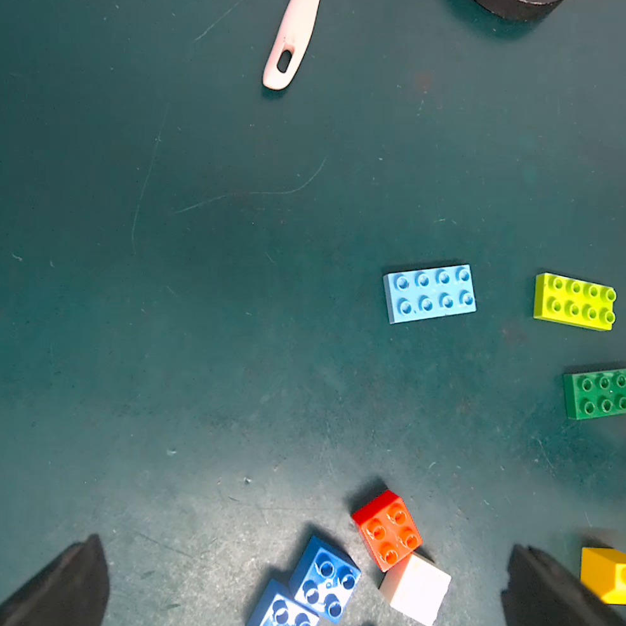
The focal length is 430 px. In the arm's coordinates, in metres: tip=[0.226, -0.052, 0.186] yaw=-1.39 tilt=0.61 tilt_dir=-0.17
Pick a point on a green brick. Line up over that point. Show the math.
Green brick: at (595, 392)
Spot straight below the gripper: (242, 449)
Gap right in the picture ≈ 0.257 m
Gap up in the picture ≈ 0.030 m
Picture right, in the arm's axes = (cos(yaw), sin(yaw)) = (cos(-1.39), sin(-1.39)) = (0.180, -0.984)
Picture up, in the arm's axes = (-sin(yaw), cos(yaw)) = (0.984, 0.180)
Move = gap right × picture right + gap up × picture up = 0.257 × (0.180, -0.984) + 0.030 × (0.984, 0.180) = (0.076, -0.247) m
Goal = tip + move = (0.226, -0.052) + (0.076, -0.247) = (0.302, -0.299) m
Distance to move = √(0.076² + (-0.247)²) = 0.258 m
Lined up before the move (within 0.02 m)? 0.258 ≥ 0.02, so no
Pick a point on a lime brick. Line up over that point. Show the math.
Lime brick: at (569, 301)
Spot straight below the gripper: (242, 449)
Gap right in the picture ≈ 0.237 m
Gap up in the picture ≈ 0.093 m
Picture right, in the arm's axes = (cos(yaw), sin(yaw)) = (cos(-1.39), sin(-1.39)) = (0.180, -0.984)
Picture up, in the arm's axes = (-sin(yaw), cos(yaw)) = (0.984, 0.180)
Move = gap right × picture right + gap up × picture up = 0.237 × (0.180, -0.984) + 0.093 × (0.984, 0.180) = (0.134, -0.216) m
Goal = tip + move = (0.226, -0.052) + (0.134, -0.216) = (0.360, -0.268) m
Distance to move = √(0.134² + (-0.216)²) = 0.254 m
Lined up before the move (within 0.02 m)? 0.254 ≥ 0.02, so no
